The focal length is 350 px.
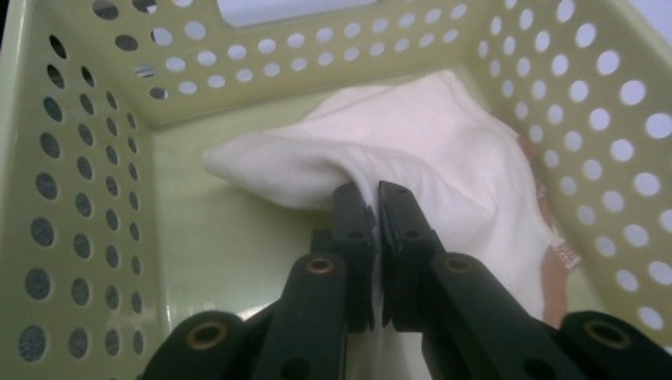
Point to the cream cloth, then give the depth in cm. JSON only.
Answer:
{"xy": [428, 151], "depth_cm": 15.9}

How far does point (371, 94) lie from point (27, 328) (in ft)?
0.541

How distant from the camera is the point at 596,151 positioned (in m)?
0.141

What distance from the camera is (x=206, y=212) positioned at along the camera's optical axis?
0.566 ft

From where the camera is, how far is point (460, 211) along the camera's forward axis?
12.9 centimetres

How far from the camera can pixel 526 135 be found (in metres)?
0.177

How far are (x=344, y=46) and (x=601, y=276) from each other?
165mm

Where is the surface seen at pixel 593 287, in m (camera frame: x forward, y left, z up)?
(0.155, -0.117, -0.044)

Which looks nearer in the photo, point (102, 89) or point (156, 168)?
point (102, 89)

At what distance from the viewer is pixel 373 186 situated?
0.107 m

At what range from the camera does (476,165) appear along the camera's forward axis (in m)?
0.146

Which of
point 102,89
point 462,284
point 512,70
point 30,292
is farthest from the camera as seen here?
point 512,70

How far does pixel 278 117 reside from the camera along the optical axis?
195 millimetres

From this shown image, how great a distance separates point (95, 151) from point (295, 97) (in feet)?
0.344

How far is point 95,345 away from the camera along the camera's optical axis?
10.6cm

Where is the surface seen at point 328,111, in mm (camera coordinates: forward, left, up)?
(182, 4, 42)

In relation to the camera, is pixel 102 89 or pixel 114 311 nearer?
pixel 114 311

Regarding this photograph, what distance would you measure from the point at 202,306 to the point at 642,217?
0.183 metres
